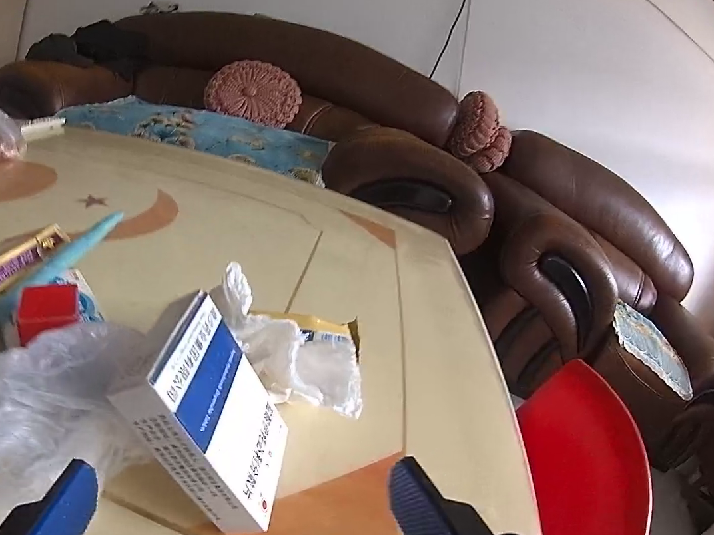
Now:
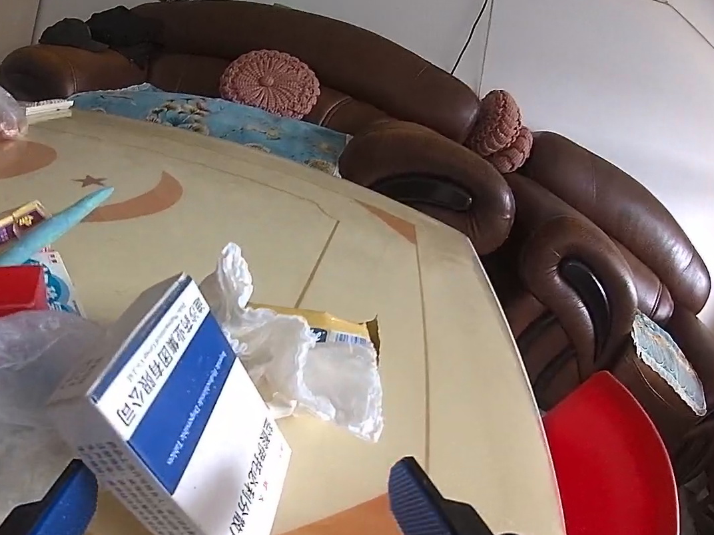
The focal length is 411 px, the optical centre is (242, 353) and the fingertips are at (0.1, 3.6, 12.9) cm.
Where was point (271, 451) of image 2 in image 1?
[272, 428]
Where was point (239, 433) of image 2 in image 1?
[248, 413]
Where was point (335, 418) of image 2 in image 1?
[323, 401]
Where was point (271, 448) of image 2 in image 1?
[272, 426]
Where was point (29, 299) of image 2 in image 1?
[71, 312]
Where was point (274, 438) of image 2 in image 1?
[275, 418]
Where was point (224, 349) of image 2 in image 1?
[233, 348]
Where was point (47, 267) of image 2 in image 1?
[76, 285]
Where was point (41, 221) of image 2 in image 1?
[62, 242]
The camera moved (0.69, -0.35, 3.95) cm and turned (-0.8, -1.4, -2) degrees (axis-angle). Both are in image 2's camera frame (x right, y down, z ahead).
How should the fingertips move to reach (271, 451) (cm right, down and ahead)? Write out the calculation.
In image 1: (272, 428)
Lens distortion: small
Without the rotation = (272, 428) rotated by (0.8, 1.4, 2) degrees = (279, 423)
Parallax in y = 423 - 451 = -28 px
Pixels from centre = 423 - 353 = 70 px
Depth = (focal length * move down - pixels from centre * move ahead) / parallax = (411 * (-0.35) - 70 * 3.95) / (-28) = (-143.85 - 276.5) / (-28) = -420.35 / (-28) = 15.0 cm
Right of the camera = (x - centre x) * depth / focal length = (271 - 242) * 15.0 / 411 = 1.1 cm
Down from the camera = (y - centre y) * depth / focal length = (451 - 353) * 15.0 / 411 = 3.6 cm
From the fingertips = (right, down, depth) - fingertips = (1.1, 3.6, 15.0) - (0.1, 3.6, 12.9) = (1.0, 0.0, 2.1) cm
Would the fingertips close on that exact spot? no
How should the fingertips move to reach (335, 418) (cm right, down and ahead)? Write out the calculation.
In image 1: (323, 401)
Lens distortion: small
Without the rotation = (323, 401) rotated by (0.8, 1.4, 2) degrees = (332, 398)
Parallax in y = 398 - 418 = -20 px
Pixels from centre = 398 - 353 = 45 px
Depth = (focal length * move down - pixels from centre * move ahead) / parallax = (411 * (-0.35) - 45 * 3.95) / (-20) = (-143.85 - 177.75) / (-20) = -321.6 / (-20) = 16.1 cm
Right of the camera ≈ 3.8 cm
Down from the camera ≈ 2.7 cm
From the fingertips = (right, down, depth) - fingertips = (3.8, 2.7, 16.1) - (0.1, 3.6, 12.9) = (3.7, -0.9, 3.2) cm
Would the fingertips close on that exact spot? no
